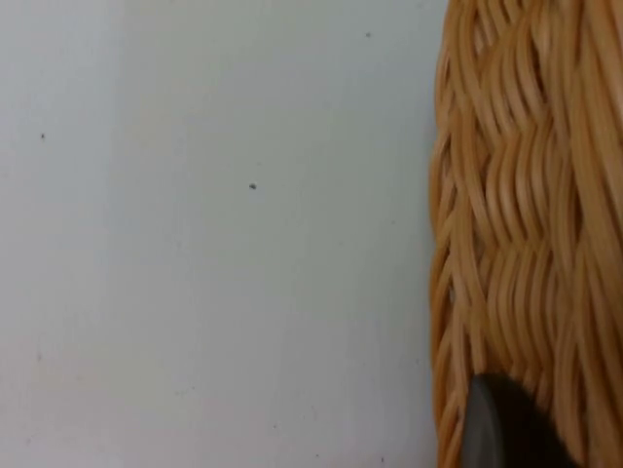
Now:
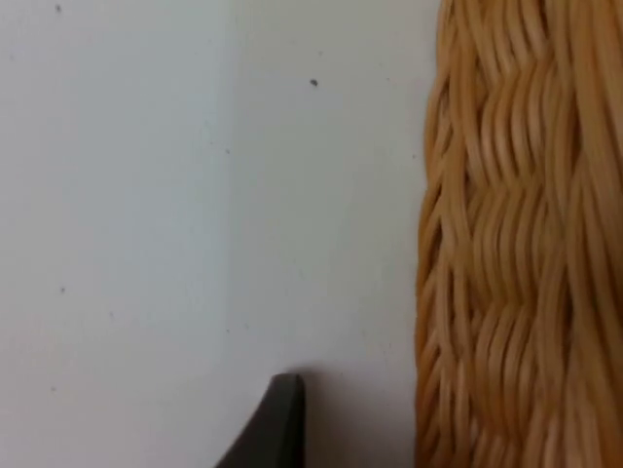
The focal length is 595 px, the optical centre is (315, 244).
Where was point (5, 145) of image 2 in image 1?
out of view
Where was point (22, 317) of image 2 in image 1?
out of view
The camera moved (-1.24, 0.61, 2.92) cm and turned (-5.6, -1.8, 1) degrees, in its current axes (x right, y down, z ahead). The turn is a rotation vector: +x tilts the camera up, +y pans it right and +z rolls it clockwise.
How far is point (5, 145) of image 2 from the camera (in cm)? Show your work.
Match in image 1: out of view, so can't triangulate
Depth ≈ 9.8 cm
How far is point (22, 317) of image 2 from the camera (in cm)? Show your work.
Match in image 1: out of view, so can't triangulate
Depth ≈ 9.9 cm
